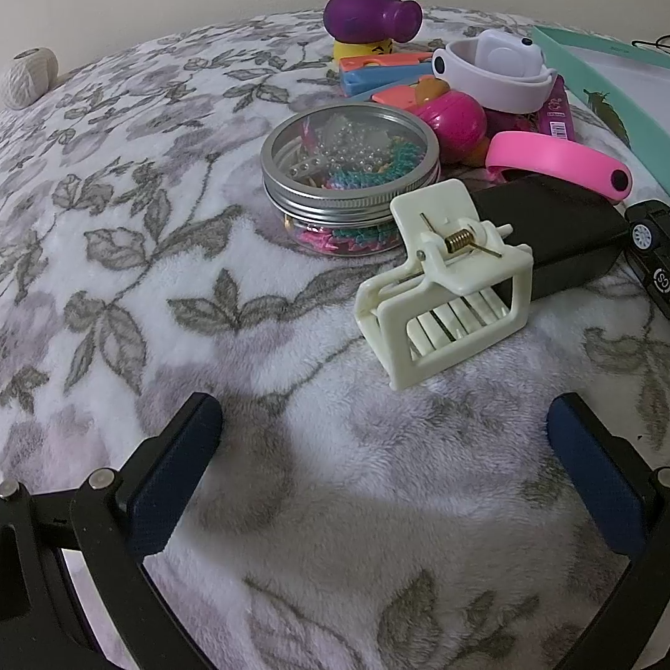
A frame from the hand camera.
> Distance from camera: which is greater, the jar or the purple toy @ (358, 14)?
the purple toy
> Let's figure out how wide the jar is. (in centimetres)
6.2 cm
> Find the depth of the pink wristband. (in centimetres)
12.9 cm
